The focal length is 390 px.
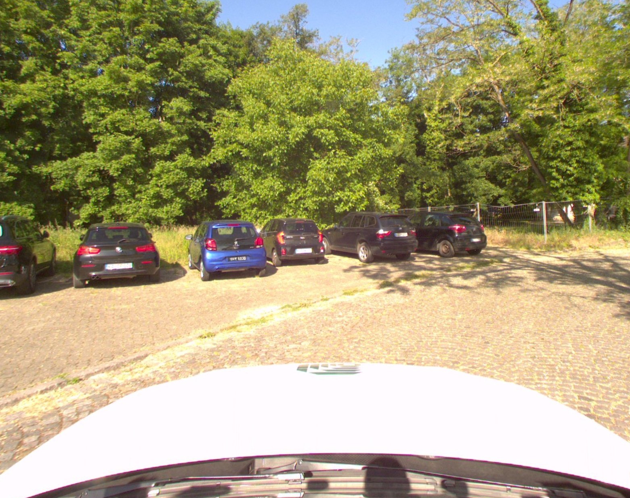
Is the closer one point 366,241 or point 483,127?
point 366,241

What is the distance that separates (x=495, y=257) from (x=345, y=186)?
8.73 metres

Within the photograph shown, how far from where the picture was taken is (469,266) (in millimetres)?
11932

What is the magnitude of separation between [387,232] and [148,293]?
7.25 m

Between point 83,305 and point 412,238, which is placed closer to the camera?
point 83,305

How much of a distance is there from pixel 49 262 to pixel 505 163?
3540 cm

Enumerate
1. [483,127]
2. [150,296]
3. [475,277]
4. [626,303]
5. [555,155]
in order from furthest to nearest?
[483,127], [555,155], [475,277], [150,296], [626,303]

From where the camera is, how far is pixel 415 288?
841 cm

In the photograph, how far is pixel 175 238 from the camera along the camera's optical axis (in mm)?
14954

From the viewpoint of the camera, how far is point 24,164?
755 inches

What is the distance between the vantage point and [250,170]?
20.7 m

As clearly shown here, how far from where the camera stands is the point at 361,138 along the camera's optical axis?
20.3m

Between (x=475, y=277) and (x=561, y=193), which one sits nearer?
(x=475, y=277)

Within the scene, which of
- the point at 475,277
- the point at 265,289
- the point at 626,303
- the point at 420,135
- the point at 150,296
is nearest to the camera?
the point at 626,303

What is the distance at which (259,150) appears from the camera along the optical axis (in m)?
20.3

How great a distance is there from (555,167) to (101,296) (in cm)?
1937

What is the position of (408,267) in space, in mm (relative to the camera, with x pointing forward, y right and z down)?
(11754, 2810, 518)

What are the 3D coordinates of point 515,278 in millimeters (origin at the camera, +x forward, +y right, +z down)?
(9197, 4734, 672)

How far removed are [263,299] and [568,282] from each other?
6606mm

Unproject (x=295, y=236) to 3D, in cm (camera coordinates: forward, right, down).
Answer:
(1194, -57, -38)

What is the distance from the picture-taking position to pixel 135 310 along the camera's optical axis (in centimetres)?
688

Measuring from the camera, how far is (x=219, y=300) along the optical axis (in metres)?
7.50

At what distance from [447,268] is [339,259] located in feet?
12.2
